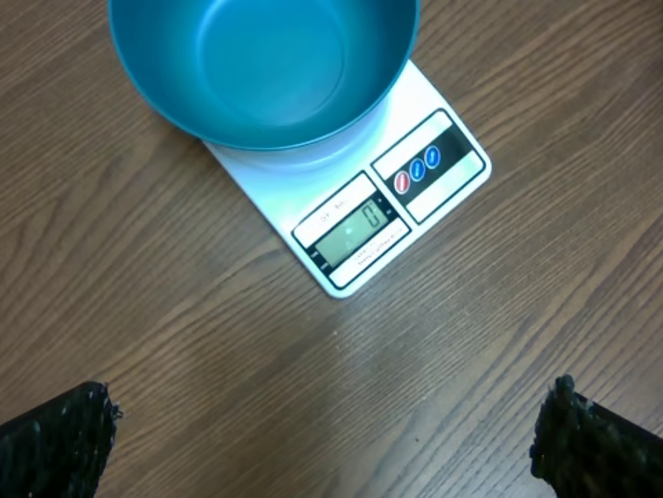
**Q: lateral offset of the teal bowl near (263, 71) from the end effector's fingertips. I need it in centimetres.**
Left: 4.7 cm

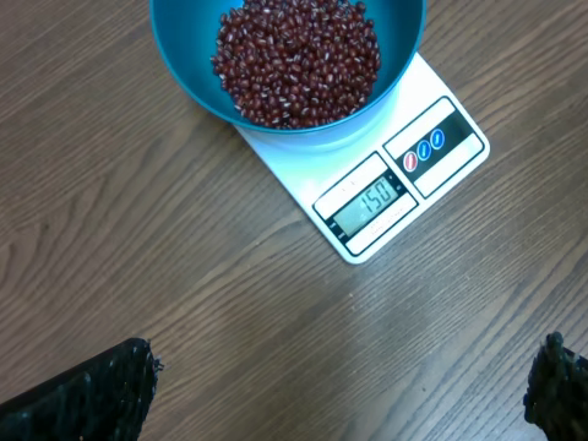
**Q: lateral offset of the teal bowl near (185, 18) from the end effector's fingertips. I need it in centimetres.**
Left: 10.8 cm

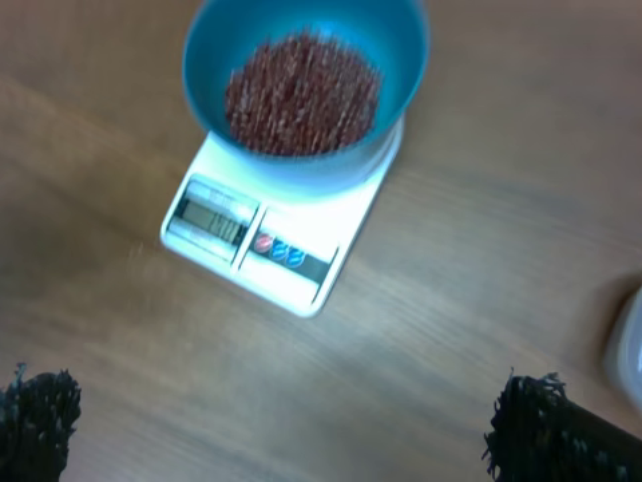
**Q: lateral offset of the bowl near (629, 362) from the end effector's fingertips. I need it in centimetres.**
Right: 19.5 cm

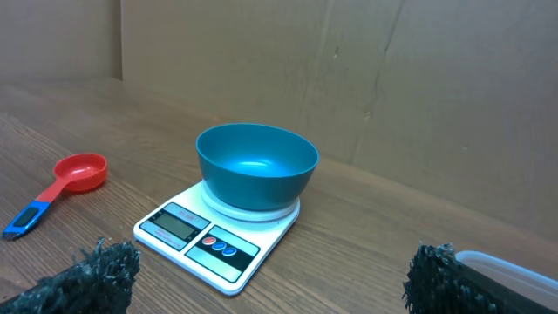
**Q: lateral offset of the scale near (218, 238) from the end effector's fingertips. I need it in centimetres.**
Left: 7.0 cm

